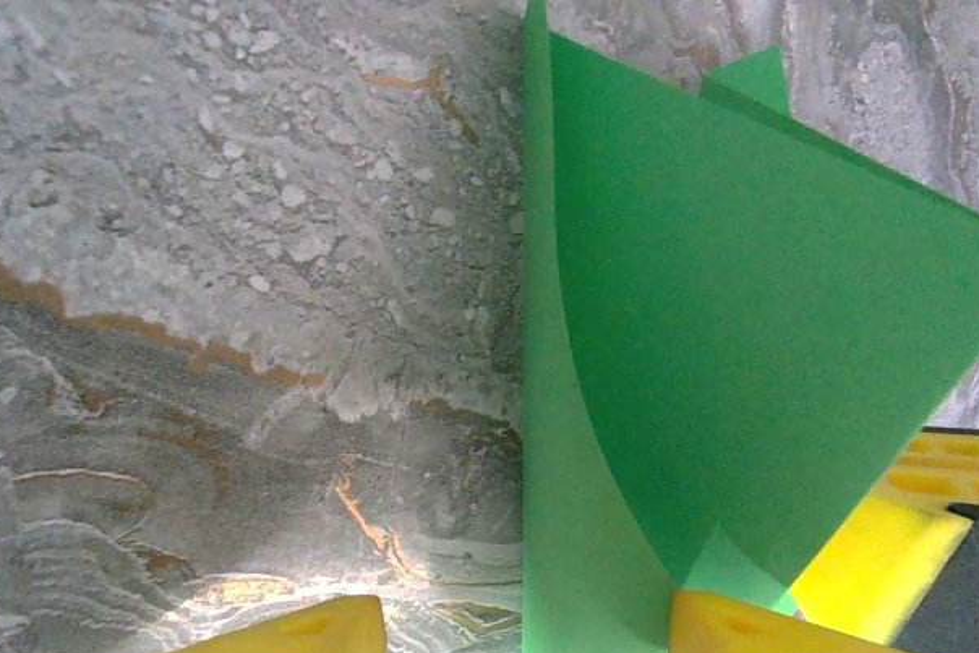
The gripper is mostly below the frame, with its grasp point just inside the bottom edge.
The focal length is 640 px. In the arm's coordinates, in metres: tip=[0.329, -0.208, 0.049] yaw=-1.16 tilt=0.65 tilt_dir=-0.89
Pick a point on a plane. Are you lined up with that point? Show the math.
Plane: at (718, 324)
Going straight down, the gripper lands at: (417, 535)
Offset right in the picture ≈ 0.027 m
Offset up in the picture ≈ 0.043 m
Picture right, in the arm's axes = (cos(yaw), sin(yaw)) = (cos(-1.16), sin(-1.16)) = (0.399, -0.917)
Picture up, in the arm's axes = (-sin(yaw), cos(yaw)) = (0.917, 0.399)
Move = offset right * picture right + offset up * picture up = 0.027 * (0.399, -0.917) + 0.043 * (0.917, 0.399) = (0.050, -0.008) m
Goal = tip + move = (0.329, -0.208) + (0.050, -0.008) = (0.379, -0.216) m
Distance to move = sqrt(0.050^2 + (-0.008)^2) = 0.051 m
Lined up (within 0.02 m)? 0.051 >= 0.02, so no
